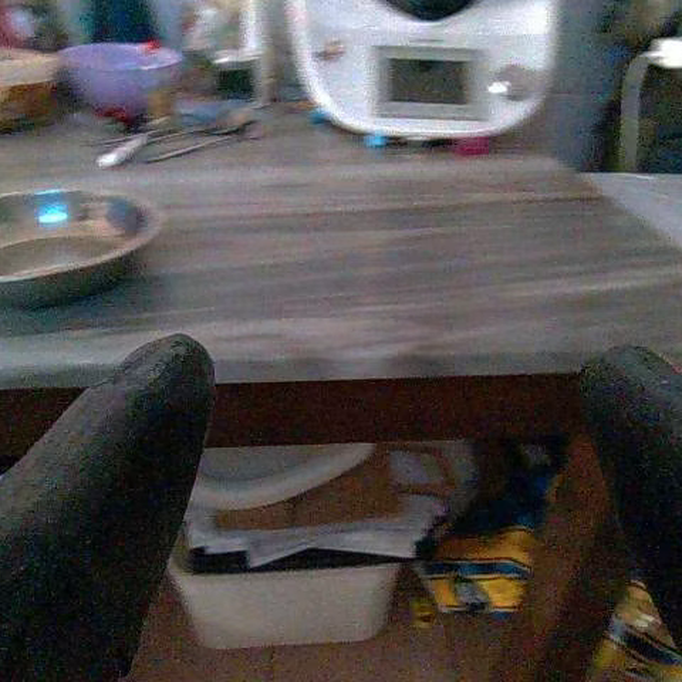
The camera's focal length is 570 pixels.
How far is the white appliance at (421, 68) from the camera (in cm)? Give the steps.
True size ≈ 27.3 cm
Edges: (299, 68), (551, 68)
Size in pixels = 551 - 299 = 252 px
Depth = focal length · true size / size in pixels = 570 · 27.3 / 252 = 61.8 cm
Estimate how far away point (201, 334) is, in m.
0.296
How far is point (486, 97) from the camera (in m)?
0.613
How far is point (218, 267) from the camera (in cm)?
36.1
